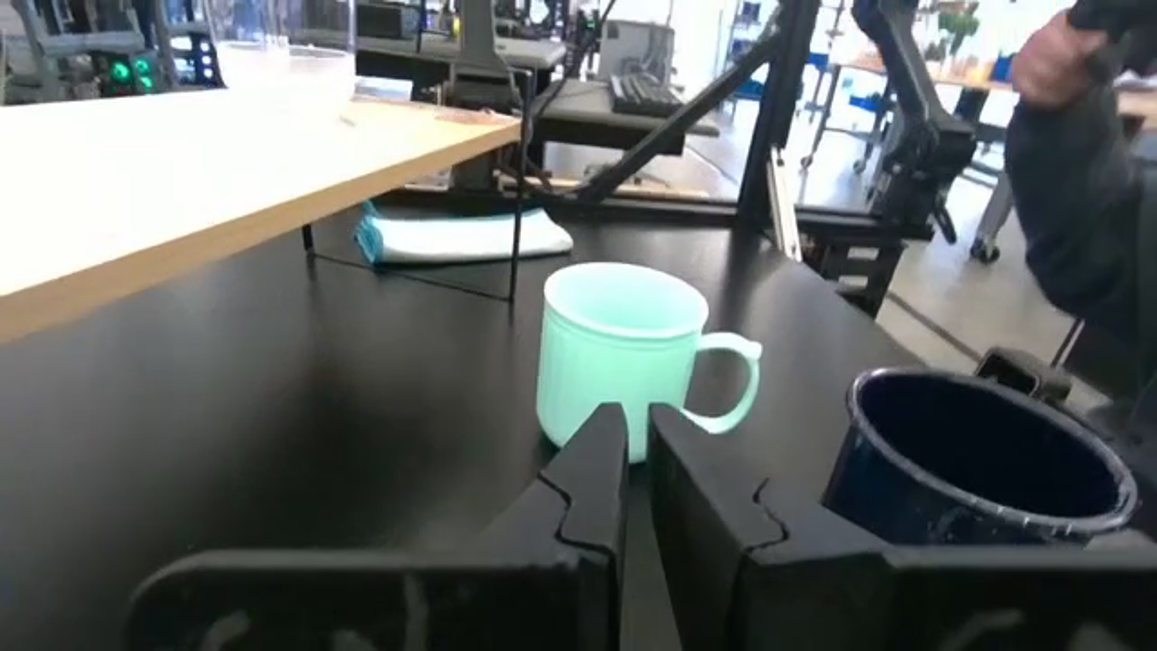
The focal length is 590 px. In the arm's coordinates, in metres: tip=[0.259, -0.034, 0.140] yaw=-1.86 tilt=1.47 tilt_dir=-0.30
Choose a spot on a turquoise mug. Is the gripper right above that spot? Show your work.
Turquoise mug: pixel (622, 353)
Spot straight below the gripper: below the picture
Error right in the picture ≈ 0.015 m
Error up in the picture ≈ 0.149 m
Picture right, in the arm's axes = (cos(yaw), sin(yaw)) = (cos(-1.86), sin(-1.86)) = (-0.285, -0.958)
Picture up, in the arm's axes = (-sin(yaw), cos(yaw)) = (0.958, -0.285)
Move = error right × picture right + error up × picture up = 0.015 × (-0.285, -0.958) + 0.149 × (0.958, -0.285) = (0.138, -0.057) m
Target = tip + move = (0.259, -0.034) + (0.138, -0.057) = (0.397, -0.091) m
Distance to move = √(0.138² + (-0.057)²) = 0.149 m
Lined up (within 0.02 m)? 0.149 ≥ 0.02, so no
